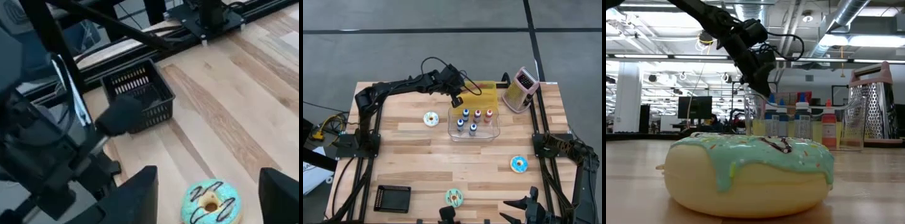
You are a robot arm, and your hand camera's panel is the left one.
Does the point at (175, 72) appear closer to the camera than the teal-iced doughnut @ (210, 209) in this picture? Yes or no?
no
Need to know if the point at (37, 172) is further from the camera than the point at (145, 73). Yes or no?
no
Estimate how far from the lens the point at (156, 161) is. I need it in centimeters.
52.2 cm
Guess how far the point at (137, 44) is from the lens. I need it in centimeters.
82.2 cm
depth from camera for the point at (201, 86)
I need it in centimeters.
64.2 cm
